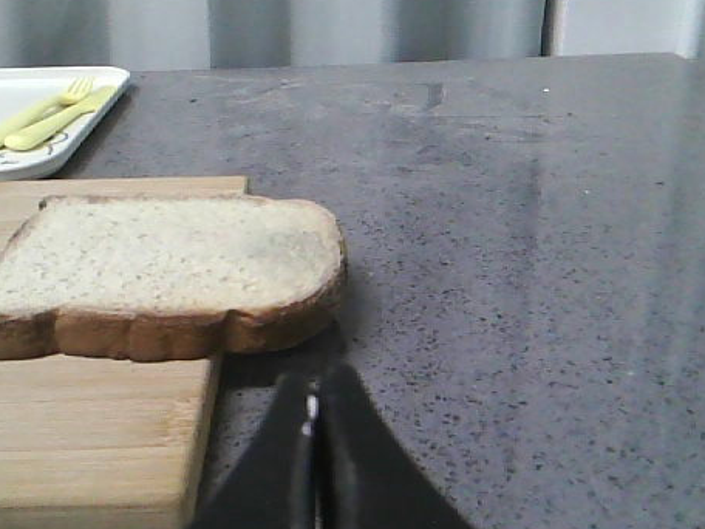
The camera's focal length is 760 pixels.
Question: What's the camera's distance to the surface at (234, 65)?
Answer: 758 millimetres

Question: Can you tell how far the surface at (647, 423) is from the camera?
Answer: 258 millimetres

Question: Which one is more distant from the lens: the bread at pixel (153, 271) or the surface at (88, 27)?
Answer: the surface at (88, 27)

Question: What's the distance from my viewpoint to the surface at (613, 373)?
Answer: 282 millimetres

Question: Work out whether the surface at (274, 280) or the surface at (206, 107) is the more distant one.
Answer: the surface at (206, 107)

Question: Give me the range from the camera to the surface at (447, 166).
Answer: 476 millimetres

